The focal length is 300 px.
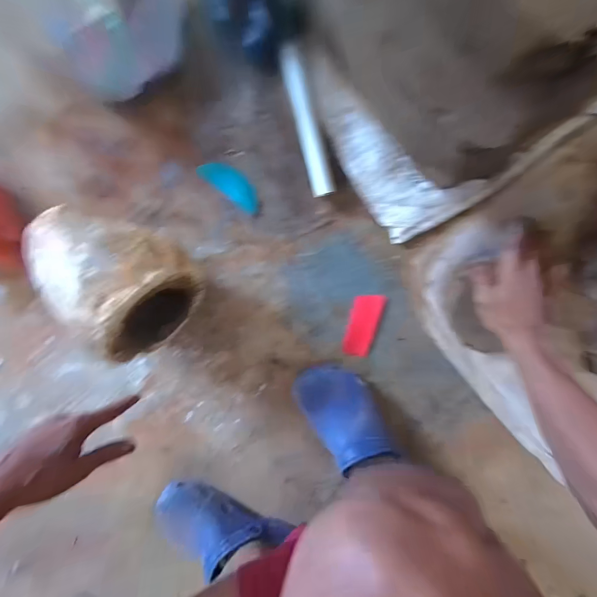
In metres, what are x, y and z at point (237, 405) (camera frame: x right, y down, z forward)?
(-0.112, 0.196, 0.553)

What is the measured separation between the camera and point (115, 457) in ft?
1.177

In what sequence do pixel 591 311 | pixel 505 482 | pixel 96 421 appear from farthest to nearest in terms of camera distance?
pixel 505 482 → pixel 591 311 → pixel 96 421

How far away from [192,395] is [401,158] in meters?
0.554

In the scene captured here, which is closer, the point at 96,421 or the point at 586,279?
the point at 96,421

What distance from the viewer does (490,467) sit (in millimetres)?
538

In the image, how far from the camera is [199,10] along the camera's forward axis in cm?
46.2

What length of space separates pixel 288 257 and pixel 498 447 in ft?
1.658

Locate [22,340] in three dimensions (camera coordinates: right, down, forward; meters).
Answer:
(-0.516, 0.078, 0.561)

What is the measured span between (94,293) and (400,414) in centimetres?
49.7

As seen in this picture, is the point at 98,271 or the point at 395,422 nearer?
the point at 98,271

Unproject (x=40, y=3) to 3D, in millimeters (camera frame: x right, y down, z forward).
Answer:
(-383, -439, 447)

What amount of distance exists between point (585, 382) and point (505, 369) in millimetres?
202

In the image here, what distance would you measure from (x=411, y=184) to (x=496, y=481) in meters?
0.534

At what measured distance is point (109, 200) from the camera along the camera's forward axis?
1.652ft

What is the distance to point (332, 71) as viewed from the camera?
1.560 feet

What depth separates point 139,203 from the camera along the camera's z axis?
0.512 m

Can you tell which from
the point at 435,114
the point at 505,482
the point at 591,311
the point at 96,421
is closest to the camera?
the point at 435,114

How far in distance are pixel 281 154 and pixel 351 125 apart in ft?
0.401

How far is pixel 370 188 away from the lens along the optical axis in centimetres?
50.1

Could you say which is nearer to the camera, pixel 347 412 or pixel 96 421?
pixel 96 421

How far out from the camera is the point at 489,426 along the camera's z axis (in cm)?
55.6

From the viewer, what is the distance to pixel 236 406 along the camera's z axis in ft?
1.813
